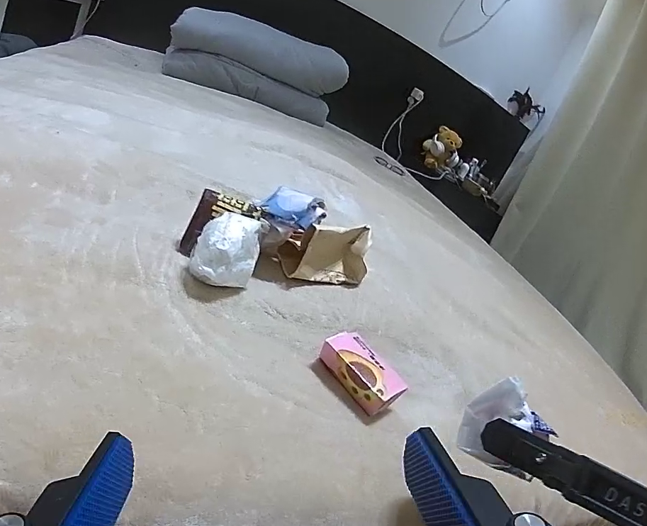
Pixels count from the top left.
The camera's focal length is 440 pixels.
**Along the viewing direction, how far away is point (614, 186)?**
approx. 1586 millimeters

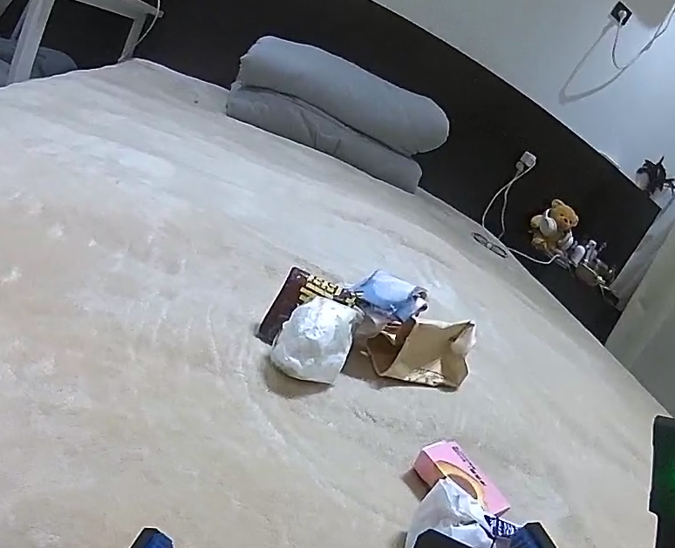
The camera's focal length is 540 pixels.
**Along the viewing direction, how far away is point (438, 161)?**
approx. 2167 millimeters

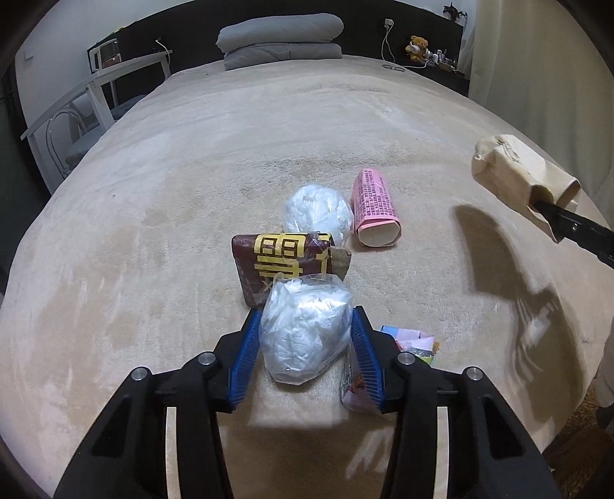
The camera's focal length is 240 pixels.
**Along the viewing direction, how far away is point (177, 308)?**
approx. 146 millimeters

